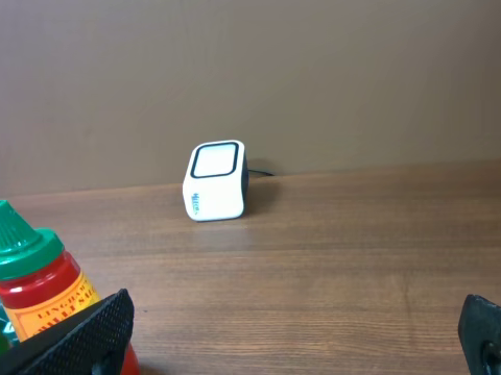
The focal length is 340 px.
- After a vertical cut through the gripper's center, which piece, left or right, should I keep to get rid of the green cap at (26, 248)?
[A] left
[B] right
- B
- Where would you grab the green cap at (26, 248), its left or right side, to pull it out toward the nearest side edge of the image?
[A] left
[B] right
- A
